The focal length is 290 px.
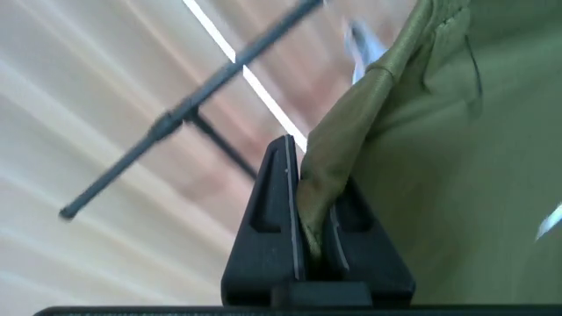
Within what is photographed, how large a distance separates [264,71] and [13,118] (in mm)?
550

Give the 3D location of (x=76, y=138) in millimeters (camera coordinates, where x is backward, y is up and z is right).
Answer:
(-635, 43, -460)

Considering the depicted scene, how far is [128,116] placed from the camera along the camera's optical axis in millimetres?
636

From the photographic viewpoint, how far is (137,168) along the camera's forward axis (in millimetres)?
733

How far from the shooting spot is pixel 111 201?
762 millimetres

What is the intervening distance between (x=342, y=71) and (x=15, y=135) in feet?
2.547

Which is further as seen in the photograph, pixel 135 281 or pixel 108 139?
pixel 135 281

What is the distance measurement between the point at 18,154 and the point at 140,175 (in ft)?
0.861

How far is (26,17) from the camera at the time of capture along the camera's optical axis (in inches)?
19.83

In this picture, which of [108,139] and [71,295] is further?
[71,295]

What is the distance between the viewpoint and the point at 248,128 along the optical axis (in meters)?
0.738

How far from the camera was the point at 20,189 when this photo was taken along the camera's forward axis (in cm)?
68.7

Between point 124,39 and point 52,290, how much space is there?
0.832 metres

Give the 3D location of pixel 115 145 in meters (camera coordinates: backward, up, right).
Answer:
(-0.665, 0.029, -0.388)

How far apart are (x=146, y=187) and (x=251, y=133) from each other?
322mm

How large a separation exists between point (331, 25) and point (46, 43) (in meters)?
0.579

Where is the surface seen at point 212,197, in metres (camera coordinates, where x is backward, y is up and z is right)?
(-0.833, -0.119, -0.198)

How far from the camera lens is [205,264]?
0.974 m

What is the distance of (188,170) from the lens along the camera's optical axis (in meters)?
0.766

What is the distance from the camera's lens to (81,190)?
0.718 meters
